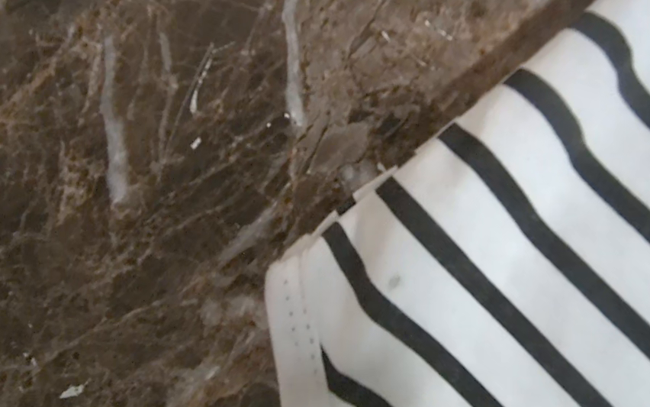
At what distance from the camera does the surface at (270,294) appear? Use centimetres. About 13.3 centimetres.
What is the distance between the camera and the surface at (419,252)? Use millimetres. About 123 millimetres.
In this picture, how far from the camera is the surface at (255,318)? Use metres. About 0.136 metres.
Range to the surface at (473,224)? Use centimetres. About 12.0 centimetres.
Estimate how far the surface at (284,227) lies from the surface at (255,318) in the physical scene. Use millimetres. About 24 millimetres.
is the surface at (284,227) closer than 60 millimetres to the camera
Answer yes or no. No.
